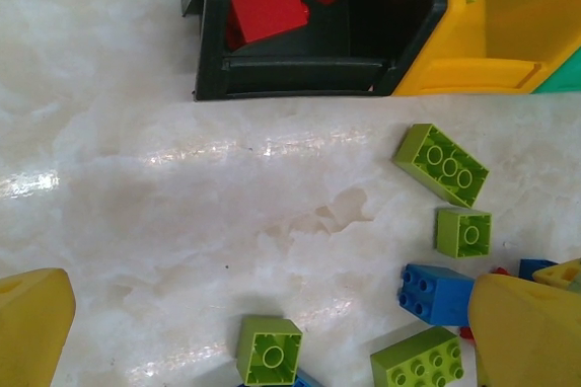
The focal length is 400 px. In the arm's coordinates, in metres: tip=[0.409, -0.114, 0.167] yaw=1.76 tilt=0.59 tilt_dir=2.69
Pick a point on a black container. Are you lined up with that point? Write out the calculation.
Black container: pixel (361, 42)
Going straight down, the gripper lands at: (175, 206)
Gap right in the image: about 0.111 m
Gap up in the image: about 0.103 m
Image right, in the arm's axes = (cos(yaw), sin(yaw)) = (cos(1.76), sin(1.76)) = (-0.188, 0.982)
Image up, in the arm's axes = (-sin(yaw), cos(yaw)) = (-0.982, -0.188)
Move = gap right * image right + gap up * image up = 0.111 * (-0.188, 0.982) + 0.103 * (-0.982, -0.188) = (-0.122, 0.090) m
Goal = tip + move = (0.409, -0.114) + (-0.122, 0.090) = (0.287, -0.024) m
Distance to move = sqrt((-0.122)^2 + 0.090^2) = 0.152 m
Lined up (within 0.02 m)? 0.152 >= 0.02, so no
